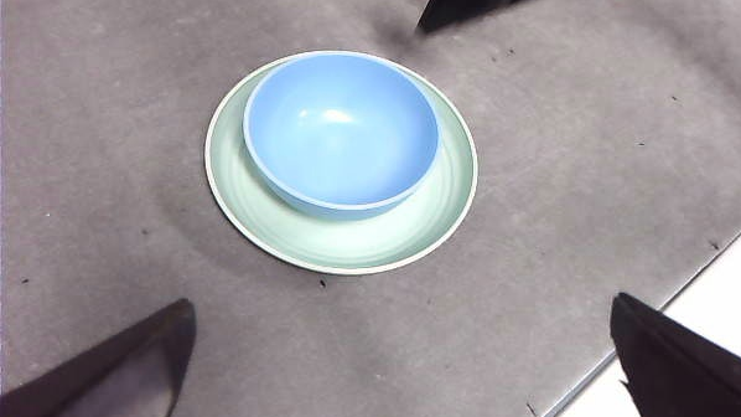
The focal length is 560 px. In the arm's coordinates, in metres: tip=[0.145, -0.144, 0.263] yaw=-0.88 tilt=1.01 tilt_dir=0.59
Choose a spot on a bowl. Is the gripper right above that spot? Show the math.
Bowl: at (340, 129)
Where the gripper would land: below the picture
Error right in the picture ~ -0.019 m
Error up in the picture ~ 0.247 m
Picture right, in the arm's axes = (cos(yaw), sin(yaw)) = (cos(-0.88), sin(-0.88)) = (0.637, -0.771)
Picture up, in the arm's axes = (-sin(yaw), cos(yaw)) = (0.771, 0.637)
Move = error right * picture right + error up * picture up = -0.019 * (0.637, -0.771) + 0.247 * (0.771, 0.637) = (0.178, 0.172) m
Goal = tip + move = (0.145, -0.144) + (0.178, 0.172) = (0.323, 0.028) m
Length of the move = sqrt(0.178**2 + 0.172**2) = 0.248 m
Lined up (within 0.02 m)? 0.248 >= 0.02, so no
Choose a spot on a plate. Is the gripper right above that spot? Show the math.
Plate: at (387, 241)
Where the gripper would land: below the picture
Error right in the picture ~ 0.021 m
Error up in the picture ~ 0.153 m
Picture right, in the arm's axes = (cos(yaw), sin(yaw)) = (cos(-0.88), sin(-0.88)) = (0.637, -0.771)
Picture up, in the arm's axes = (-sin(yaw), cos(yaw)) = (0.771, 0.637)
Move = error right * picture right + error up * picture up = 0.021 * (0.637, -0.771) + 0.153 * (0.771, 0.637) = (0.131, 0.081) m
Goal = tip + move = (0.145, -0.144) + (0.131, 0.081) = (0.276, -0.063) m
Length of the move = sqrt(0.131**2 + 0.081**2) = 0.154 m
Lined up (within 0.02 m)? 0.154 >= 0.02, so no
